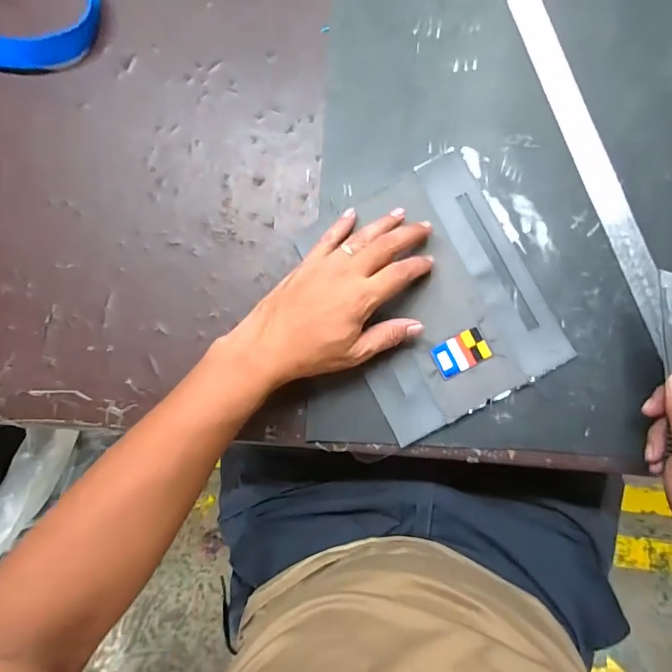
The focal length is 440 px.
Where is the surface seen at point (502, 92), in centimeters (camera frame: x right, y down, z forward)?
(16.0, -23.0, 39.6)

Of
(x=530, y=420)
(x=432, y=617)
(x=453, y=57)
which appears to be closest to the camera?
(x=432, y=617)

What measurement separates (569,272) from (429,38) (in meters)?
0.26

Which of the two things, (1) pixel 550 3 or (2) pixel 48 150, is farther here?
(2) pixel 48 150

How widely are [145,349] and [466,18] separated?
438mm

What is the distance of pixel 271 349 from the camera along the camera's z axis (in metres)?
0.33

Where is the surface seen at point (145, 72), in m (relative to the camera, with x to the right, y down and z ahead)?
(-0.183, -0.261, 0.462)

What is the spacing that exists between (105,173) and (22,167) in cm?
8.1

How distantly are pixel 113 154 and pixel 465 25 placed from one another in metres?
0.36

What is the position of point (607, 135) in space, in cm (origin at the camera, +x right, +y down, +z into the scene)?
(26.0, -19.1, 38.7)

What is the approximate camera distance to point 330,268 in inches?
13.66

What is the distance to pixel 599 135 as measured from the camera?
1.243 feet

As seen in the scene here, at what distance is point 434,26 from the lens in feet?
1.35

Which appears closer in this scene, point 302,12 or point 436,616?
point 436,616

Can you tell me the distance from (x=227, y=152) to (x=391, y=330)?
9.37 inches

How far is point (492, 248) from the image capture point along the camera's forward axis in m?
0.39

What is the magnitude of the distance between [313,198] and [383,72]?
0.456 feet

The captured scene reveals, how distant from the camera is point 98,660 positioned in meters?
1.26

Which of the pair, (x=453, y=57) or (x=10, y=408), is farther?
(x=10, y=408)

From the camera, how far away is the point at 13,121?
0.47 metres

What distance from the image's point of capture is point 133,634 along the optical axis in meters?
1.24

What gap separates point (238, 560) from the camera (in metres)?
0.49

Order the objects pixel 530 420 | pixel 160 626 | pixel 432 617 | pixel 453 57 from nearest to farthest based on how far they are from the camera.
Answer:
pixel 432 617 < pixel 530 420 < pixel 453 57 < pixel 160 626
